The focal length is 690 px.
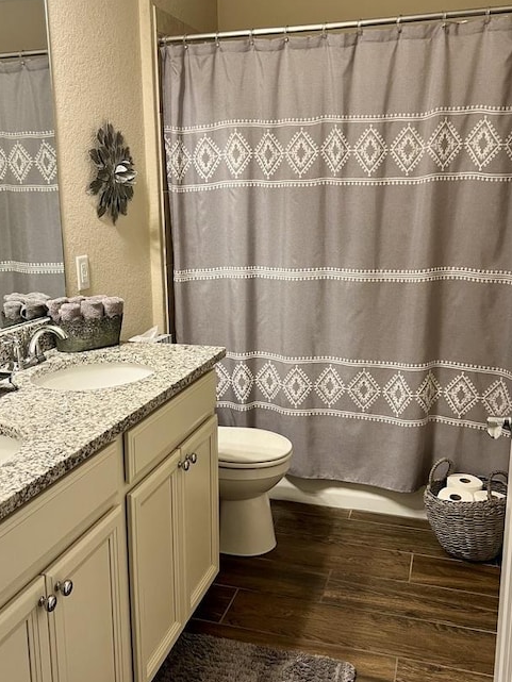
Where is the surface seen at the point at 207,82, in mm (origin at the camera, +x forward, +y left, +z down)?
(2775, 197, -1035)

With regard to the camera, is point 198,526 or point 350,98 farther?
point 350,98

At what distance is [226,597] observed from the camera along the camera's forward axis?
2393 mm

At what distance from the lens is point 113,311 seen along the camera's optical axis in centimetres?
227

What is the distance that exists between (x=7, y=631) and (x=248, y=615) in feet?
4.05

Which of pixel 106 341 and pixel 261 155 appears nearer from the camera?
pixel 106 341

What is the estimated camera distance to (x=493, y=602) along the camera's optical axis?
2386 millimetres

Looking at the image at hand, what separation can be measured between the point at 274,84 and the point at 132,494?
176cm

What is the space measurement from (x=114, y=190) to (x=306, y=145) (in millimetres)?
769

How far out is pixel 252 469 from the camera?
250 centimetres

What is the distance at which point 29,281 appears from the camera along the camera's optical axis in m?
2.14

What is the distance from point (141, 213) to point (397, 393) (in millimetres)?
1261

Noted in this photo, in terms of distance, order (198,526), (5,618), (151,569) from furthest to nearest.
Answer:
(198,526), (151,569), (5,618)

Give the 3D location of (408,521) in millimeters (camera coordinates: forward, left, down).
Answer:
(2958, -640, 763)

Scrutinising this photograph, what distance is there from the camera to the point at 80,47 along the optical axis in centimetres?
233

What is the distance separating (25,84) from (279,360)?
1.44m

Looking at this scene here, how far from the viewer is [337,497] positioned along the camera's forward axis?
307 centimetres

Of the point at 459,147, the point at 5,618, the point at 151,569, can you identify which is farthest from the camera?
the point at 459,147

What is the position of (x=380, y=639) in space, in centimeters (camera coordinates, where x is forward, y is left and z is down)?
(219, -39, 93)

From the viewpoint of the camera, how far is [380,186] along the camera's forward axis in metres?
2.68

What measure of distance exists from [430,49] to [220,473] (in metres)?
1.71

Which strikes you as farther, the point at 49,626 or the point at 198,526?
the point at 198,526

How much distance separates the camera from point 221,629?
87.7 inches
